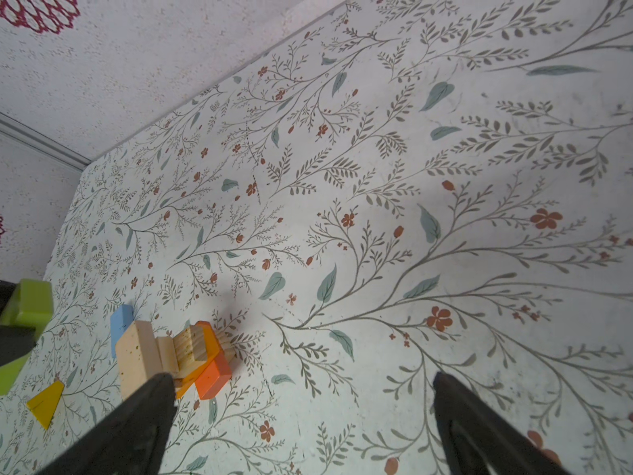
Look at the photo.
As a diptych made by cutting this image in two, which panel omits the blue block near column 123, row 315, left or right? right
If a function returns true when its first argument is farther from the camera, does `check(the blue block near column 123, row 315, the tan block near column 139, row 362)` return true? yes
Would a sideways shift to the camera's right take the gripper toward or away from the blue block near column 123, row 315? away from
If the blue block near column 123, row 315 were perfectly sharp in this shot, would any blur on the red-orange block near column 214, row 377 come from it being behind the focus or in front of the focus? in front of the focus
